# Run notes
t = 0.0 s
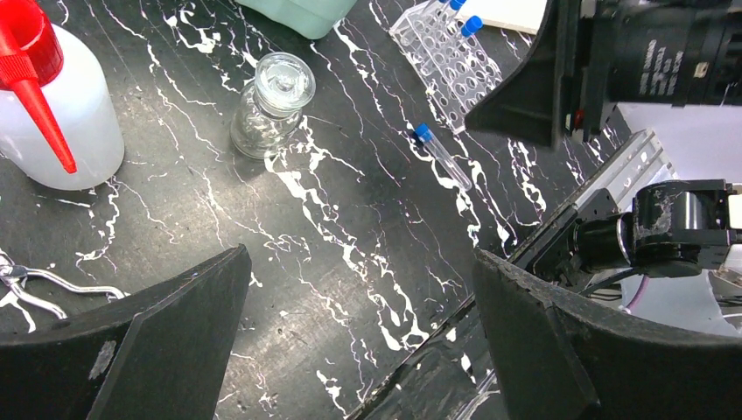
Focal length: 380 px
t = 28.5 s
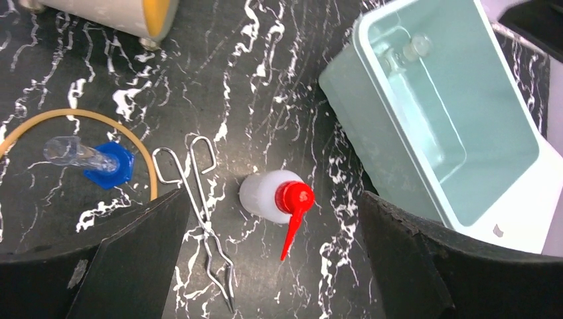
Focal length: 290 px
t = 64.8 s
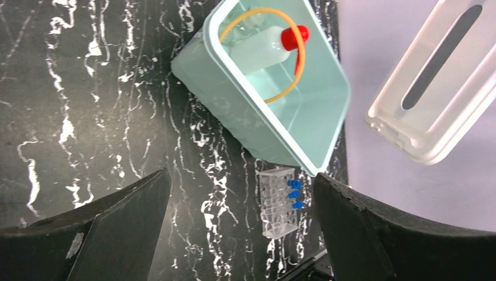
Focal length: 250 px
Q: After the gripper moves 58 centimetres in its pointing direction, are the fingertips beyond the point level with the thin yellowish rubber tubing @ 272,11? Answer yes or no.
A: yes
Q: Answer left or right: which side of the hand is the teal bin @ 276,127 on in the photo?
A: right
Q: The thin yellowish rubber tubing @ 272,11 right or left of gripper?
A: right
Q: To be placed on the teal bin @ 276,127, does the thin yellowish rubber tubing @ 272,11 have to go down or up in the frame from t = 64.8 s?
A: down
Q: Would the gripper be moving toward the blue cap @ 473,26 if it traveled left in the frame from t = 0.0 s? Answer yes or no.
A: no
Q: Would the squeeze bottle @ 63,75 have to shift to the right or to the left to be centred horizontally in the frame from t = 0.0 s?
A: right
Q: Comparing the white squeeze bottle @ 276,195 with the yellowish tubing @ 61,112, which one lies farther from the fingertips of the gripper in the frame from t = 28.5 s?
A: yellowish tubing
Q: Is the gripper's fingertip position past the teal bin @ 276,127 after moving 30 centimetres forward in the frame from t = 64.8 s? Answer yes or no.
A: yes
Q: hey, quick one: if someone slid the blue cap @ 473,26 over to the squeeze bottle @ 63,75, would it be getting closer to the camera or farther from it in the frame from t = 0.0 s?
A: closer
